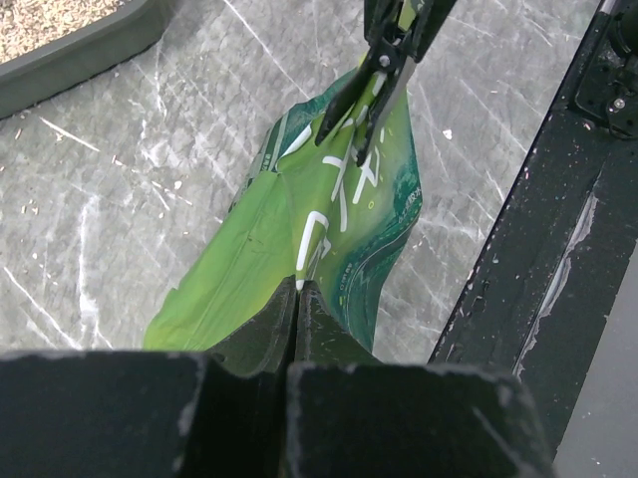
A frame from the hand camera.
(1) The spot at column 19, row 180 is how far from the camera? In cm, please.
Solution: 32.8
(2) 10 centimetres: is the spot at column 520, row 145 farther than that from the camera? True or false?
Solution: True
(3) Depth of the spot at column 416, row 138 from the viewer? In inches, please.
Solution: 13.9
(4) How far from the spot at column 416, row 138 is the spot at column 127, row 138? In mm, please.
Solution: 256
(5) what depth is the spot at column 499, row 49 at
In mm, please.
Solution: 375
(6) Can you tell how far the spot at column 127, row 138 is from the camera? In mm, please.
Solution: 340
